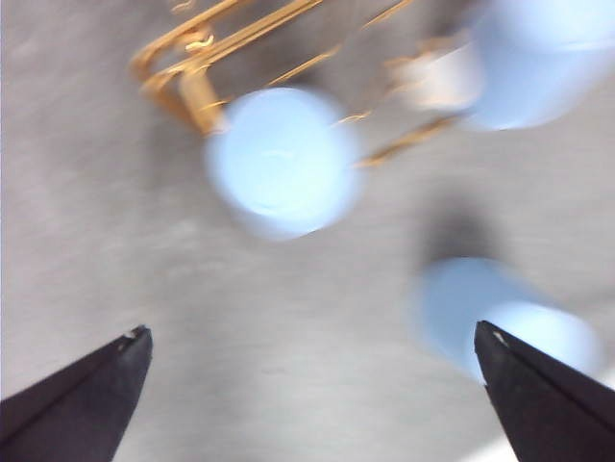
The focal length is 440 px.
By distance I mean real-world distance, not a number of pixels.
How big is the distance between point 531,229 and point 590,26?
0.19 meters

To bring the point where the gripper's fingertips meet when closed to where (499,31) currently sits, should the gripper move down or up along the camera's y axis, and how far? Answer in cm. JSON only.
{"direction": "up", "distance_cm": 13.1}

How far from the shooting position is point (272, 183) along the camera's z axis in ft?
0.63

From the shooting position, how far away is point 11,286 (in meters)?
0.35

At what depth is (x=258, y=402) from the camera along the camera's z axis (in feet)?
1.18

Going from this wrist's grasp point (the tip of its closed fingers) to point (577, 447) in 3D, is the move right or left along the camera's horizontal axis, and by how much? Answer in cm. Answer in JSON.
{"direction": "right", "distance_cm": 4.9}

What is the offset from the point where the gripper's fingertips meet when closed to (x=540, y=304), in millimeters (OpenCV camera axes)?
(118, 9, 108)

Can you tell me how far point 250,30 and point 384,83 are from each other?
0.11m

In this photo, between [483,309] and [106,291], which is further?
[106,291]

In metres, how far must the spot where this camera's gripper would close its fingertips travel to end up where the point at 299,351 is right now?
0.24

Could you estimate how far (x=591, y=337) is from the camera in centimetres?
35.9

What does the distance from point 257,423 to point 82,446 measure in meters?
0.29

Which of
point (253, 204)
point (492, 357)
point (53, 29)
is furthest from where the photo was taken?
point (53, 29)

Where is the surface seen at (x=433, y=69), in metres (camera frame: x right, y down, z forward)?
(0.052, -0.071, 0.192)

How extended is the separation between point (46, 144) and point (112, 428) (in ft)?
1.00

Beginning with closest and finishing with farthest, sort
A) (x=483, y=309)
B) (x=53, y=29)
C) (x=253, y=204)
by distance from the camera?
(x=253, y=204)
(x=483, y=309)
(x=53, y=29)

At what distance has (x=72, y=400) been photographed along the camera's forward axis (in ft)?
0.30

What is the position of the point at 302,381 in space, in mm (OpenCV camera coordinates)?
(-10, 123, 358)

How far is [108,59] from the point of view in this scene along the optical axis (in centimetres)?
33.4

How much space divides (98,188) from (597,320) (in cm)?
41.4

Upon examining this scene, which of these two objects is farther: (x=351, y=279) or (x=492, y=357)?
(x=351, y=279)

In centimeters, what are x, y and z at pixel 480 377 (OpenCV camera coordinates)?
(10.1, 8.9, 26.5)

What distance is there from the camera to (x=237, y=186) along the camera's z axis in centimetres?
19.4

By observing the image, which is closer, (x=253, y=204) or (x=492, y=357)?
(x=492, y=357)

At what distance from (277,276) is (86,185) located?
0.17 m

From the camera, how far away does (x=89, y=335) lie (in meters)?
0.35

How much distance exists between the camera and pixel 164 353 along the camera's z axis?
354 mm
